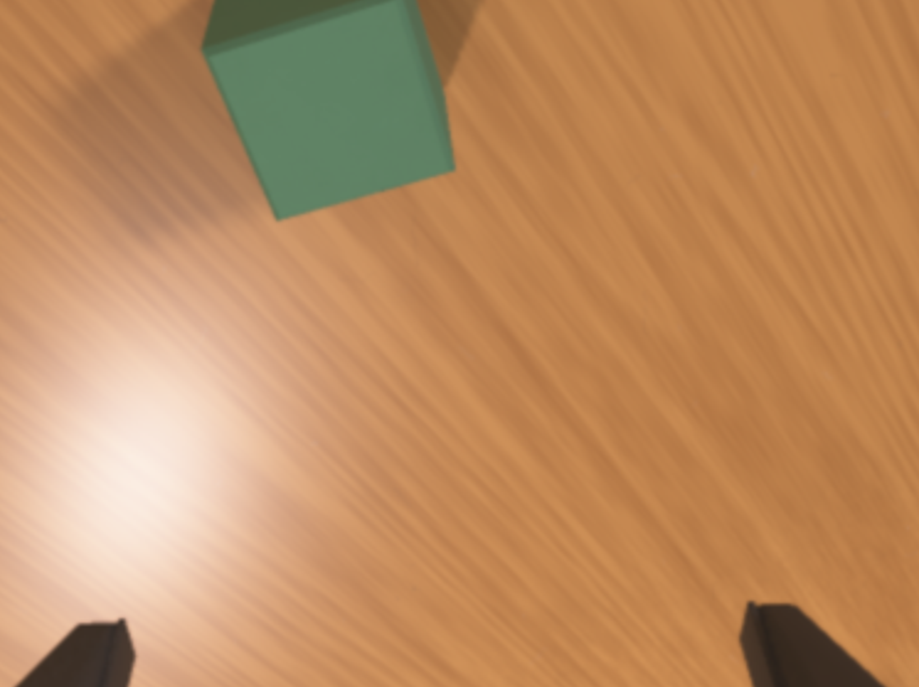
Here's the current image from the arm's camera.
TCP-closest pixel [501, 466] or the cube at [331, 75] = the cube at [331, 75]
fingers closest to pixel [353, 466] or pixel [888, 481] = pixel [353, 466]
